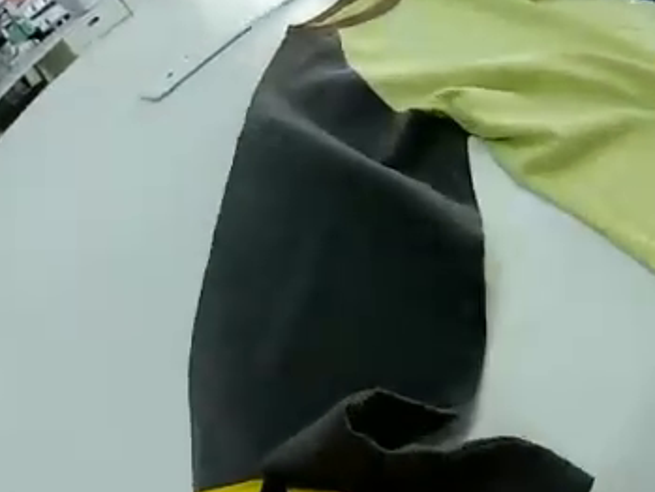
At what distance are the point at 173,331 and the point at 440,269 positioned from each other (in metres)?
0.122

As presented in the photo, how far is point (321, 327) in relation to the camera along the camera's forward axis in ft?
0.470

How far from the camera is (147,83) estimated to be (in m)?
0.385

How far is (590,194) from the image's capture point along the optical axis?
14.7 centimetres

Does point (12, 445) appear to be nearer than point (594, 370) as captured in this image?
No

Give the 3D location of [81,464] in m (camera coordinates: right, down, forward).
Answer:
(-0.118, 0.103, 0.144)

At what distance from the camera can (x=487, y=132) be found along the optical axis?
18.2cm

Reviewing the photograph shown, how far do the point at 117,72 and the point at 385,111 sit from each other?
1.488 feet

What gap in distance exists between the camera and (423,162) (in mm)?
184

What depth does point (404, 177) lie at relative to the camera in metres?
0.176

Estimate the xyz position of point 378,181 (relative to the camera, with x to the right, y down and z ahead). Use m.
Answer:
(0.023, -0.029, 0.175)

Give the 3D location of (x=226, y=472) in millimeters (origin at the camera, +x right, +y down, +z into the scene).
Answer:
(-35, 79, 121)

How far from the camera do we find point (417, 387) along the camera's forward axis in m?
0.123

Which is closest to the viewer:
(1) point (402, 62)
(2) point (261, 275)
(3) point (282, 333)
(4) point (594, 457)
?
(4) point (594, 457)

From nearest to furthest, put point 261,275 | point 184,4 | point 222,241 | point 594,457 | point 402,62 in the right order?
point 594,457 < point 261,275 < point 222,241 < point 402,62 < point 184,4

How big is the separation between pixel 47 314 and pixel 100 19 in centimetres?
220.2

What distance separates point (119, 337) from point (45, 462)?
85mm

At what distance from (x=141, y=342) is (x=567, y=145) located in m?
0.231

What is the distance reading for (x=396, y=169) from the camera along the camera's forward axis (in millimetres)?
184

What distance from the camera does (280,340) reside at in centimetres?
14.4

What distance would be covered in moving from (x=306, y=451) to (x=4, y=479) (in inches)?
8.16

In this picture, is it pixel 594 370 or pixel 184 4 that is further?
pixel 184 4
